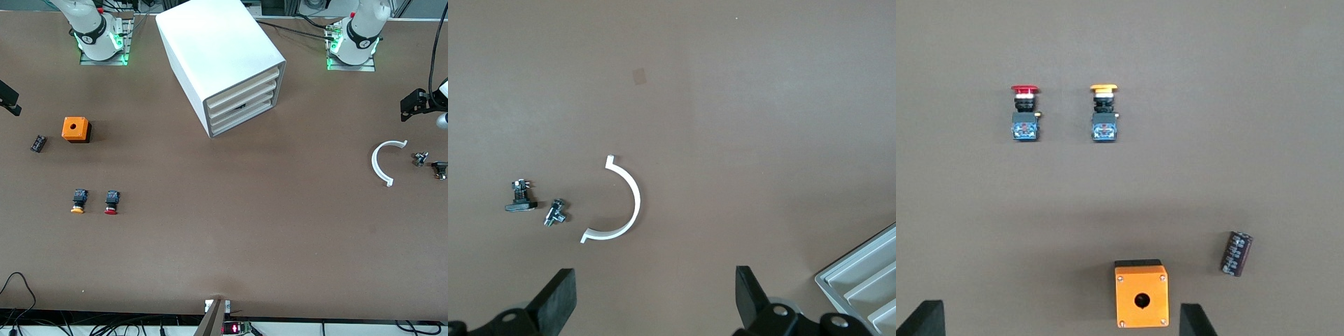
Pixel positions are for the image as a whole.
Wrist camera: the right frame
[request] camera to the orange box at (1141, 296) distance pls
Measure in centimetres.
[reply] 57 centimetres
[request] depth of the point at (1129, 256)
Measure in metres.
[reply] 0.62 metres
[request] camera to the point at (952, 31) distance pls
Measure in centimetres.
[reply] 58 centimetres
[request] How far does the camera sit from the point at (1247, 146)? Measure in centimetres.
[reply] 61 centimetres
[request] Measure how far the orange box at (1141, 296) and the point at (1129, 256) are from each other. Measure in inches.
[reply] 3 inches
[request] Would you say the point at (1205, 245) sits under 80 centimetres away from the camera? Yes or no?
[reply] Yes
